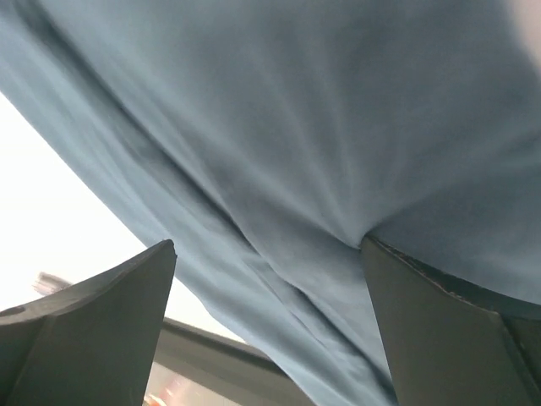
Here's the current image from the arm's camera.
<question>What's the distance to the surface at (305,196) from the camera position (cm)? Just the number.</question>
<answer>16</answer>
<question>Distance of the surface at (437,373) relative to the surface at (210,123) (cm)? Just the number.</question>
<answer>13</answer>
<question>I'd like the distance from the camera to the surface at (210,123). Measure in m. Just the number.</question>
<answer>0.16</answer>
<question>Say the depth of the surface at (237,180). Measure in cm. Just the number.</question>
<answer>17</answer>
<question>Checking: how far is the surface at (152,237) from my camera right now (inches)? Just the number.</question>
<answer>9</answer>
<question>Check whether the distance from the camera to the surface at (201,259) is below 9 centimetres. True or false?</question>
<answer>false</answer>
